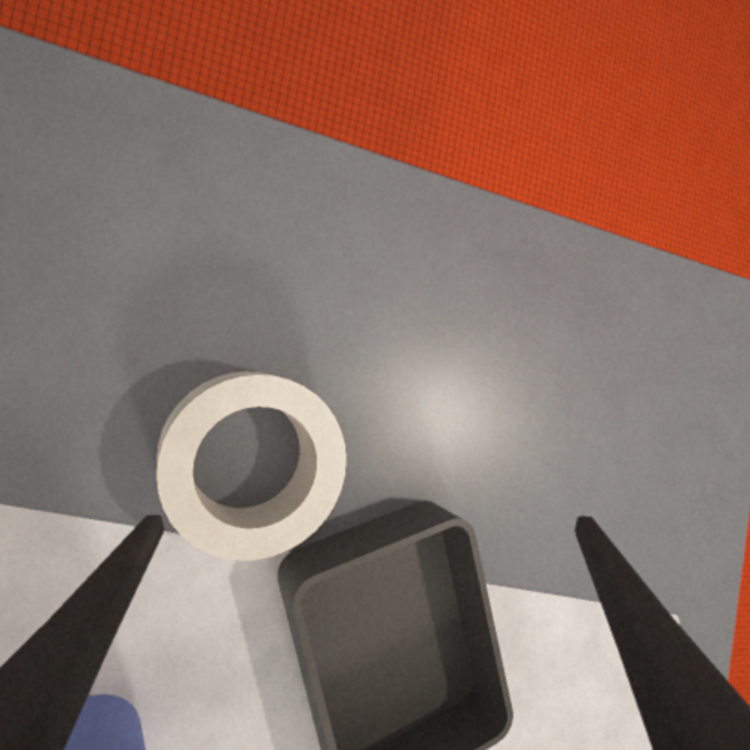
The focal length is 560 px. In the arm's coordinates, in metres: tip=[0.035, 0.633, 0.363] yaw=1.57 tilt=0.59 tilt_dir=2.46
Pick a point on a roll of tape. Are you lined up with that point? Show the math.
Roll of tape: pixel (273, 515)
Spot straight below the gripper: (234, 409)
Error right in the picture ≈ 0.020 m
Error up in the picture ≈ -0.067 m
Picture right, in the arm's axes = (cos(yaw), sin(yaw)) = (cos(1.57), sin(1.57)) = (0.001, 1.000)
Picture up, in the arm's axes = (-sin(yaw), cos(yaw)) = (-1.000, 0.001)
Move = error right × picture right + error up × picture up = 0.020 × (0.001, 1.000) + (-0.067) × (-1.000, 0.001) = (0.067, 0.020) m
Goal = tip + move = (0.035, 0.633) + (0.067, 0.020) = (0.102, 0.653) m
Distance to move = √(0.067² + 0.020²) = 0.070 m
Lined up (within 0.02 m)? 0.070 ≥ 0.02, so no
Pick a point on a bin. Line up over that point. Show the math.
Bin: pixel (398, 642)
Spot straight below the gripper: (234, 409)
Error right in the picture ≈ 0.122 m
Error up in the picture ≈ -0.186 m
Picture right, in the arm's axes = (cos(yaw), sin(yaw)) = (cos(1.57), sin(1.57)) = (0.001, 1.000)
Picture up, in the arm's axes = (-sin(yaw), cos(yaw)) = (-1.000, 0.001)
Move = error right × picture right + error up × picture up = 0.122 × (0.001, 1.000) + (-0.186) × (-1.000, 0.001) = (0.186, 0.122) m
Goal = tip + move = (0.035, 0.633) + (0.186, 0.122) = (0.221, 0.755) m
Distance to move = √(0.186² + 0.122²) = 0.222 m
Lined up before moving (within 0.02 m)? 0.222 ≥ 0.02, so no
